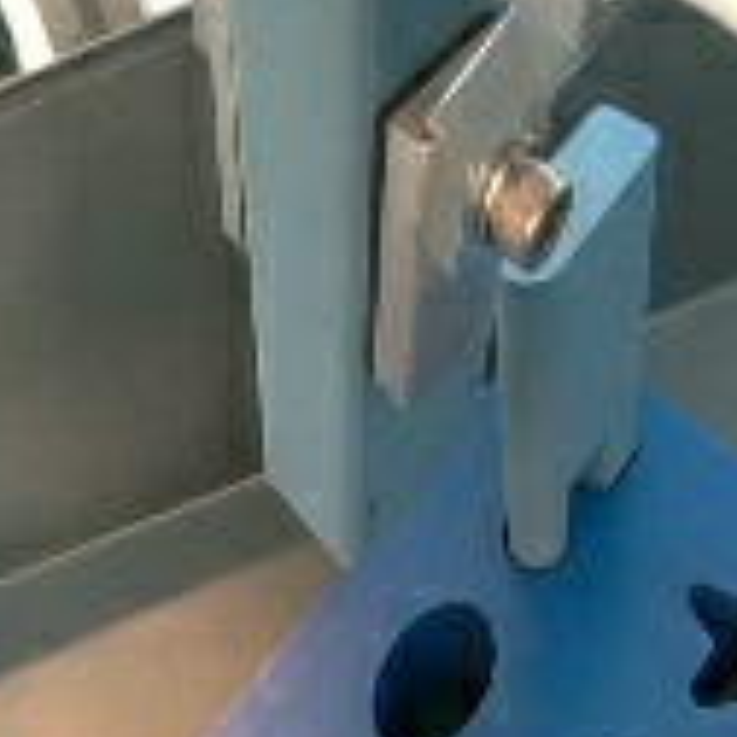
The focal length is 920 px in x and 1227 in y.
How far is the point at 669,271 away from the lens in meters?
0.398

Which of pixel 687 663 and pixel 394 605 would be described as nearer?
pixel 687 663

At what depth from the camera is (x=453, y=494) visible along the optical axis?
31.6 centimetres

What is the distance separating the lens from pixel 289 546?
1.236 ft

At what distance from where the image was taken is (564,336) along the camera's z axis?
240 mm

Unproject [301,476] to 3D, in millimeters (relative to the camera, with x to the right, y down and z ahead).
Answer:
(-12, 15, 165)

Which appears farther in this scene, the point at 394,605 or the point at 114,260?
the point at 114,260

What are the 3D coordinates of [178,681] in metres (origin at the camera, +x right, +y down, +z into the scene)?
(-0.076, 0.093, 0.353)

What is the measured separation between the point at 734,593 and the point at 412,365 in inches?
7.41

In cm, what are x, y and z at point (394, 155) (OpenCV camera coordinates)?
(0.3, -2.0, 11.6)

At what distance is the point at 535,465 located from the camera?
0.879ft

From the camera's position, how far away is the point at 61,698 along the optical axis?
1.171 feet

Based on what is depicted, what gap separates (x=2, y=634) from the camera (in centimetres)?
37.7

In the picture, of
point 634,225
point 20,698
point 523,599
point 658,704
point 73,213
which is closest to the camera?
point 634,225

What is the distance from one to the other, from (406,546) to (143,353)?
0.128 metres

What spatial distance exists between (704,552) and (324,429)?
18.3 cm

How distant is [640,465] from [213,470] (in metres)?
0.179

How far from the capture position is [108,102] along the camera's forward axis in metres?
0.324

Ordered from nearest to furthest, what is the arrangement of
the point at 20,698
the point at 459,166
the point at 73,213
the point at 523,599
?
the point at 459,166 → the point at 523,599 → the point at 73,213 → the point at 20,698

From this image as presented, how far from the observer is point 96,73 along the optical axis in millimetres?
321

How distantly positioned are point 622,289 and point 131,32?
0.179 m

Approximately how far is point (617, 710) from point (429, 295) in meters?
0.176
